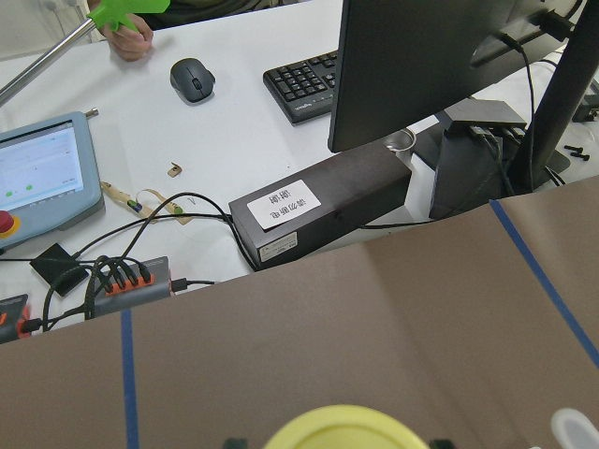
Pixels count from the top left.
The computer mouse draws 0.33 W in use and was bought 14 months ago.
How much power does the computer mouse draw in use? 0.33 W
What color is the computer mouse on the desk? Black
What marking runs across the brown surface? Blue stripes
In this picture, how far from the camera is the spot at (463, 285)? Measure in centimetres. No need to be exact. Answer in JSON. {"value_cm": 42}
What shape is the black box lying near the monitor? It is a long rectangular block.
